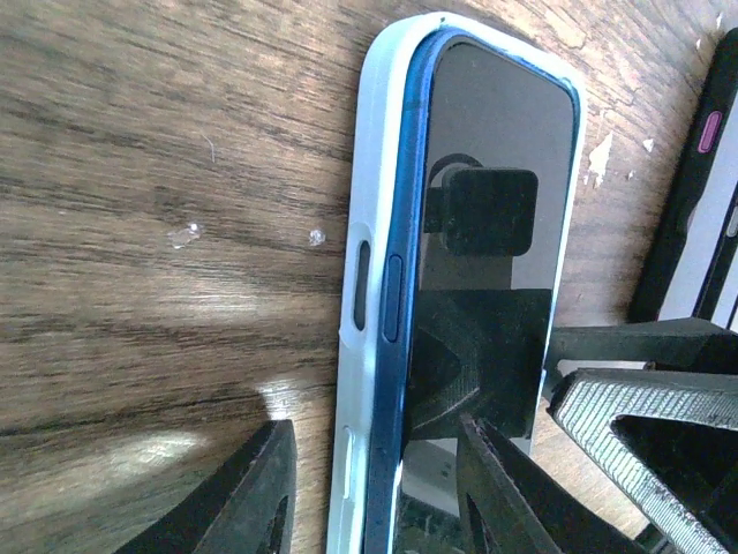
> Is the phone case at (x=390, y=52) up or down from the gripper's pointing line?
up
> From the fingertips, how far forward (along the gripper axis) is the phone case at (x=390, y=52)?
1.6 cm
